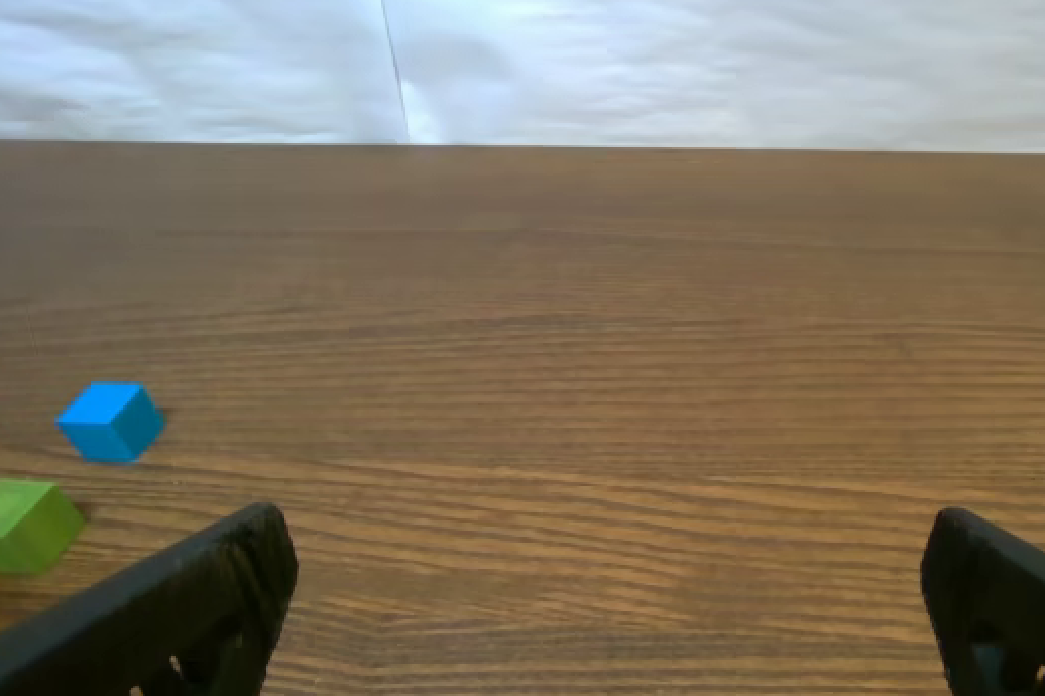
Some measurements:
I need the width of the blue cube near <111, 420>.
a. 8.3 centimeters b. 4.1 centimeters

b.

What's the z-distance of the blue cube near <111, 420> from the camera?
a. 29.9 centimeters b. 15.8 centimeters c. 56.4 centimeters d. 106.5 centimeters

a.

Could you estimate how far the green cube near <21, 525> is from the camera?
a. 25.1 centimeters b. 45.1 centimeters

a.

